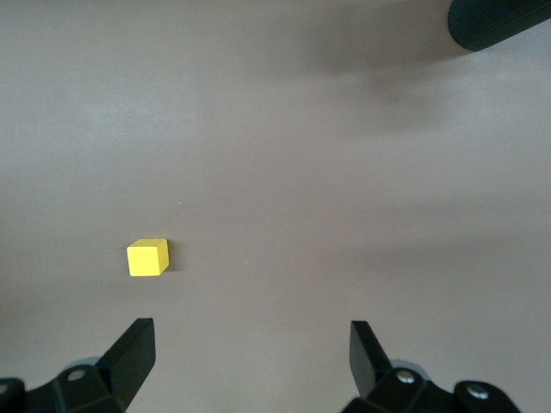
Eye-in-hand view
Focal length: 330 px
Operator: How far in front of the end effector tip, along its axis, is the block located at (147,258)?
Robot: 360 mm
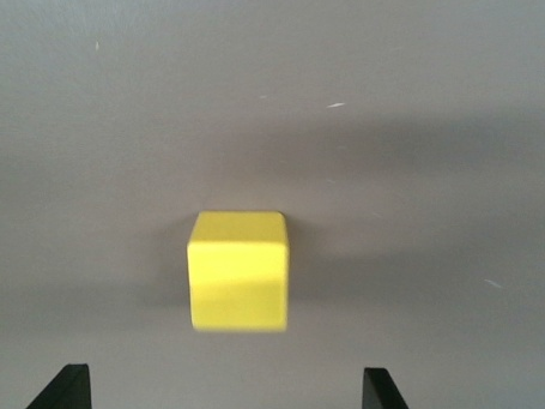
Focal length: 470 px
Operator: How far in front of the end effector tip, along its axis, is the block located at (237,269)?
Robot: 65 mm
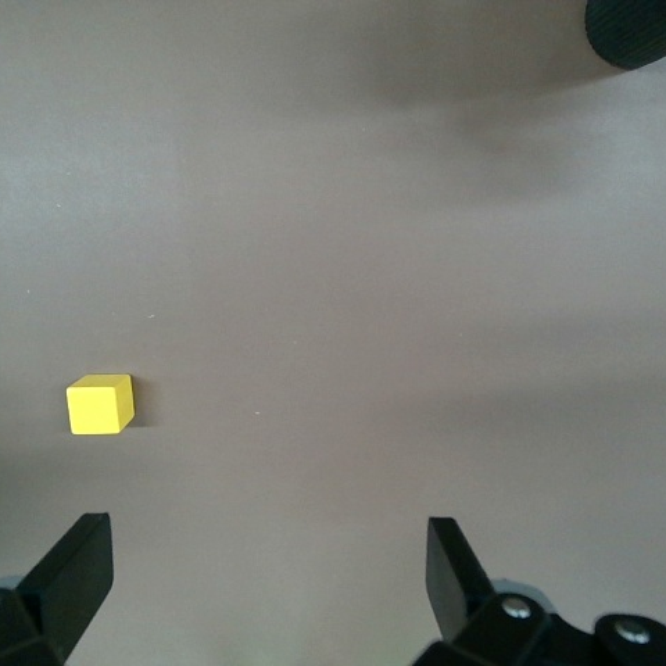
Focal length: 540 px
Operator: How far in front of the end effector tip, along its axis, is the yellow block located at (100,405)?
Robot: 362 mm
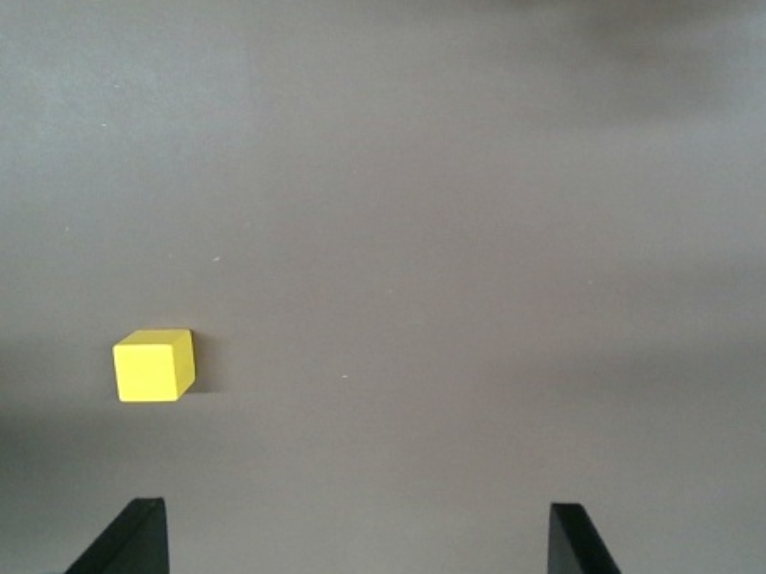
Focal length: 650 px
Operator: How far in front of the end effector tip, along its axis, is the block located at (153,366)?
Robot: 363 mm
